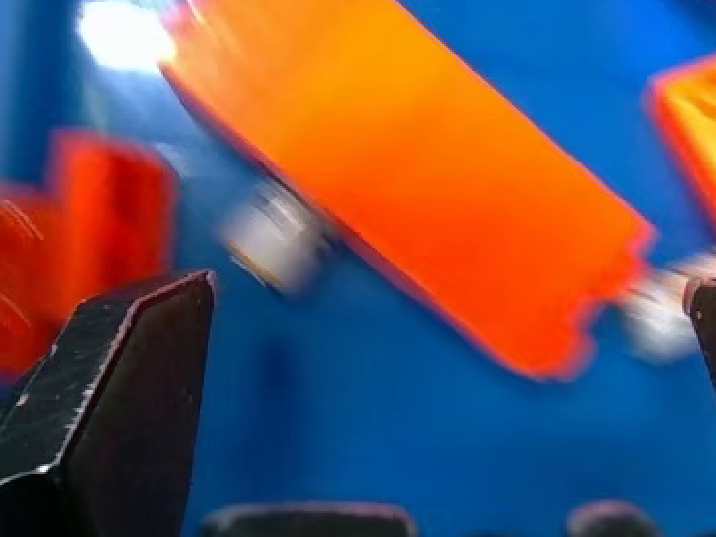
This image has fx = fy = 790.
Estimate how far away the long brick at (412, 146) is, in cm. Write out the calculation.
True size ≈ 3.2 cm
Edge pixels: (340, 229), (478, 73)
Apparent size = √((478 - 340)² + (229 - 73)²) = 208 px
Distance = focal length · true size / apparent size = 790 · 3.2 / 208 = 12.2 cm
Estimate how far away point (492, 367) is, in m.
0.129
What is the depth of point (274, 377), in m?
0.124
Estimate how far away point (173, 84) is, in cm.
11.9
